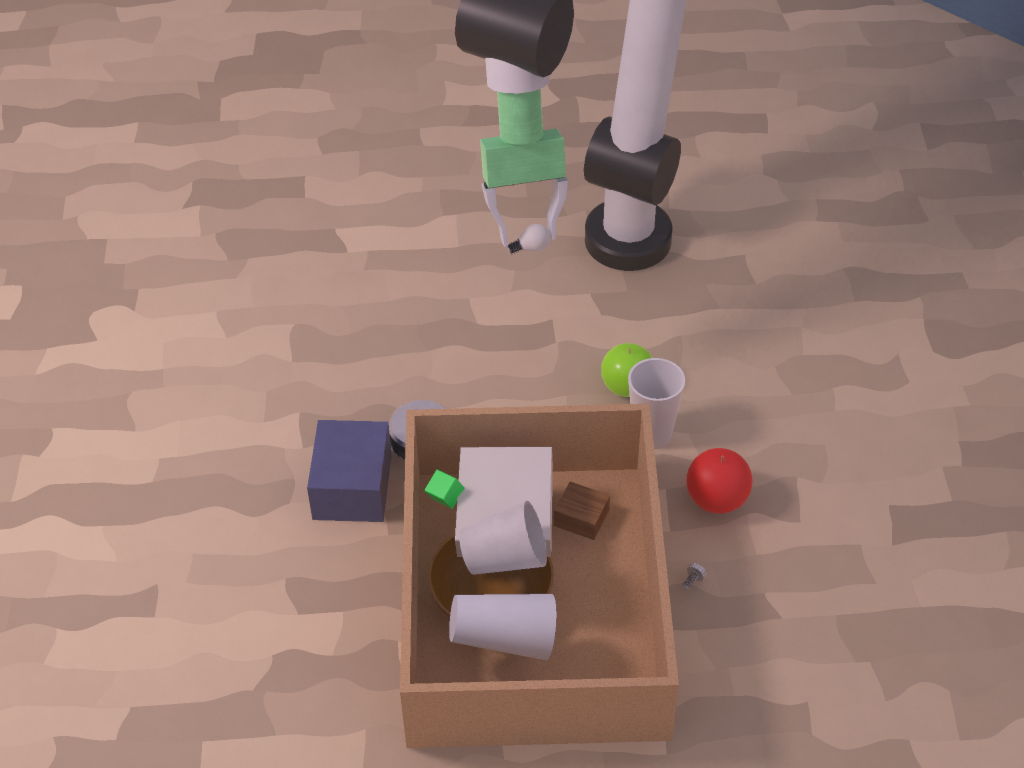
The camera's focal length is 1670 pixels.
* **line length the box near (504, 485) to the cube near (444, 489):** 0.08 m.
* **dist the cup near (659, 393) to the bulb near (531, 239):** 0.28 m.
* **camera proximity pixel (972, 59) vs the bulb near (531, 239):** The bulb near (531, 239).
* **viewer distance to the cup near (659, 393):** 2.16 m.
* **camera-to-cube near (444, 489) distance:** 1.99 m.
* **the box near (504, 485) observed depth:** 2.02 m.
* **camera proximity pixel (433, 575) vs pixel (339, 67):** Pixel (433, 575).
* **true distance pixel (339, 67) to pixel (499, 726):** 1.26 m.
